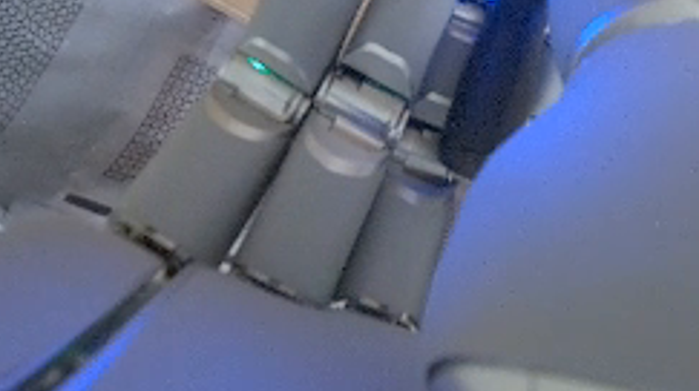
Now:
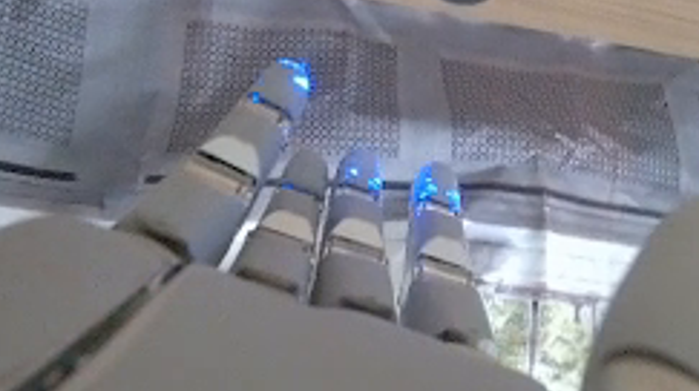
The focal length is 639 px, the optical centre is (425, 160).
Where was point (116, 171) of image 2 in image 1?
[39, 177]
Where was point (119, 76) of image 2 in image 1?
[87, 81]
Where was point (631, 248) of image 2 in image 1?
out of view
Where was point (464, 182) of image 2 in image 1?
hidden
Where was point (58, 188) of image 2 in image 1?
out of view
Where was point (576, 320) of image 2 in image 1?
out of view
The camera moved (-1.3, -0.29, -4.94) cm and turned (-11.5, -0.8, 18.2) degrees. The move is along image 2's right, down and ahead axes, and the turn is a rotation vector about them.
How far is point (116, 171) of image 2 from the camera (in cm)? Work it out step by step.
Match in image 1: (39, 177)
Lens distortion: small
With the camera's turn undone = (39, 177) rotated by (11.5, 0.8, -18.2) degrees = (57, 168)
Shift in x = 57 - 116 = -59 px
Pixels from centre = 57 - 425 = -368 px
Depth = (focal length * move right - pixels from centre * move ahead) / shift = (639 * (-1.3) - (-368) * (-4.94)) / (-59) = (-830.7 - 1817.92) / (-59) = -2648.62 / (-59) = 44.9 cm
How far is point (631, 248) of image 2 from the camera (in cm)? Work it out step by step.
Match in image 1: out of view, so can't triangulate
Estimated depth ~ 50.8 cm
